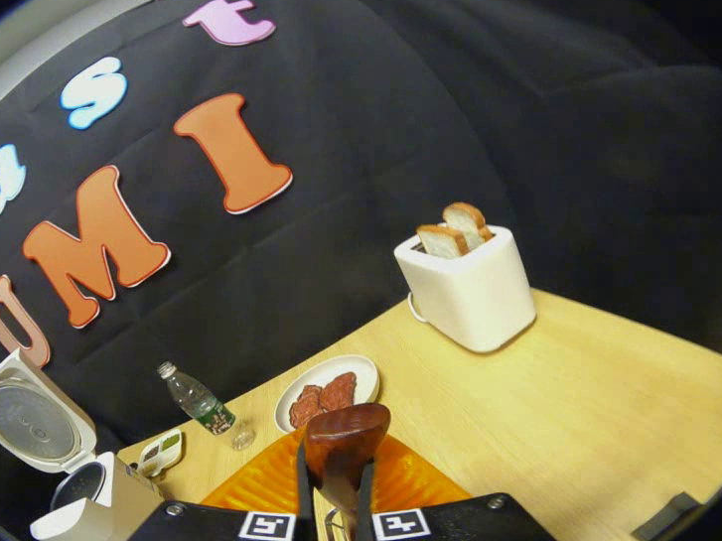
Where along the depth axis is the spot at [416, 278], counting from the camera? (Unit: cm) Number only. 43.7
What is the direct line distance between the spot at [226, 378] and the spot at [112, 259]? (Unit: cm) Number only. 40.7
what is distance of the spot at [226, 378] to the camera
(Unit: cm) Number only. 64.8
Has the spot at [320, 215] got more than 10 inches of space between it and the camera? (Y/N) Y.
